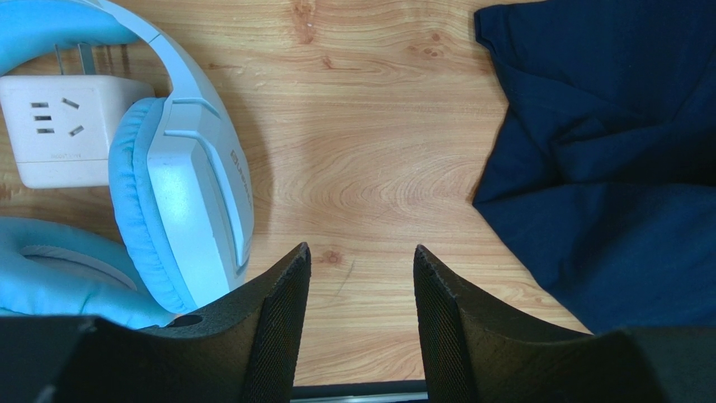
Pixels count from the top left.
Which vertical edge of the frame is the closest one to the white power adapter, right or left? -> Left
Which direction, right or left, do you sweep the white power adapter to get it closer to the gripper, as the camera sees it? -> Right
